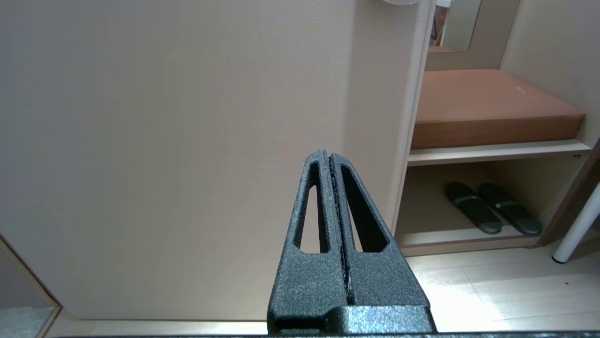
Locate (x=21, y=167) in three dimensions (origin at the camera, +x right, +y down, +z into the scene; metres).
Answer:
(-0.551, -0.017, 0.590)

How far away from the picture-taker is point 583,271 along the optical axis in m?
0.99

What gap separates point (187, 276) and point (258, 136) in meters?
0.45

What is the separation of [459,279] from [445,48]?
84.1 centimetres

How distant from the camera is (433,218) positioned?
1.11 m

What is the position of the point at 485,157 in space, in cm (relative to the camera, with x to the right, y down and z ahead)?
(51.3, -5.0, 83.8)

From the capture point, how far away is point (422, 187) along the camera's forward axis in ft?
4.04

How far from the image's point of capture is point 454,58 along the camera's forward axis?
44.99 inches

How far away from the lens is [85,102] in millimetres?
514

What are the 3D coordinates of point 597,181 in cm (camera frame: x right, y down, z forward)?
(90.7, 1.9, 91.8)

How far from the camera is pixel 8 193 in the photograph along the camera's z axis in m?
0.63

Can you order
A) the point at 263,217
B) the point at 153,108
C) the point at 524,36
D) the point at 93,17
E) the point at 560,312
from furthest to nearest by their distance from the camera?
the point at 524,36 > the point at 560,312 > the point at 263,217 > the point at 153,108 > the point at 93,17

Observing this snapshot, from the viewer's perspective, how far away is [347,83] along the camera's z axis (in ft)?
1.64

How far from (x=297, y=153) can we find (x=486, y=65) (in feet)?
3.35

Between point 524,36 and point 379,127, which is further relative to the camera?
point 524,36

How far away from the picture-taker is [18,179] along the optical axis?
60.6cm

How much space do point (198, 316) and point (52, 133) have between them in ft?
2.00

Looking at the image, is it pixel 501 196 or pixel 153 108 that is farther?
pixel 501 196

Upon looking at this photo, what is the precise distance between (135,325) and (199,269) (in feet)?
1.10

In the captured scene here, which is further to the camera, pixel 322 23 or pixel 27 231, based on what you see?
pixel 27 231

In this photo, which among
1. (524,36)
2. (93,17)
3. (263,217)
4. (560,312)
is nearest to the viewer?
(93,17)

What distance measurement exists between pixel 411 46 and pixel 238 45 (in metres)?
0.27

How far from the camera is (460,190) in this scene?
46.49 inches
